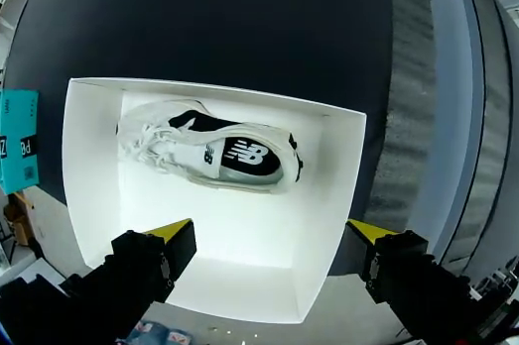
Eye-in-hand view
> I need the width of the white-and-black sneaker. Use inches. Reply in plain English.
Looks like 3.4 in.
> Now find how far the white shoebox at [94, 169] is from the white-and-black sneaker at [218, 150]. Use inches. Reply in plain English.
Around 9.3 in.
